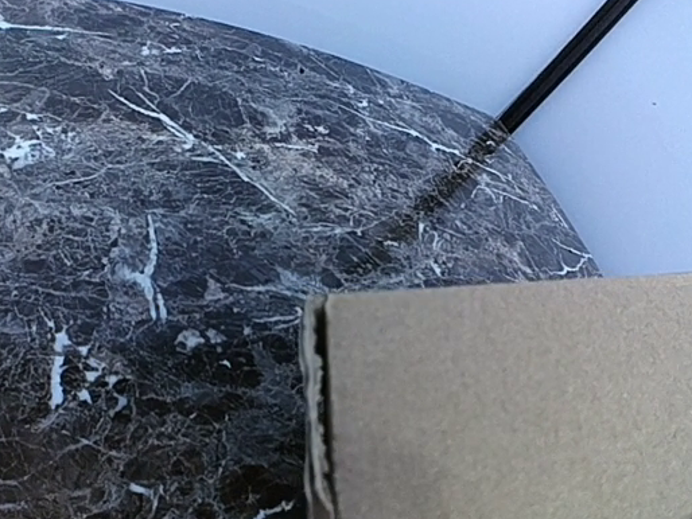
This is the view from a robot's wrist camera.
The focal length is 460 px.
> Are the camera and the cardboard panel at <535, 424> separated by more than 40 mm?
A) No
B) Yes
B
> Are the camera and the point at <593, 147> separated by more than 1700 mm?
A) No
B) Yes
A
> Are the camera and the point at <166, 416> separated by more than 400 mm?
A) No
B) Yes
A
> Are the camera and the point at <683, 227> separated by more than 810 mm?
A) Yes
B) No
B
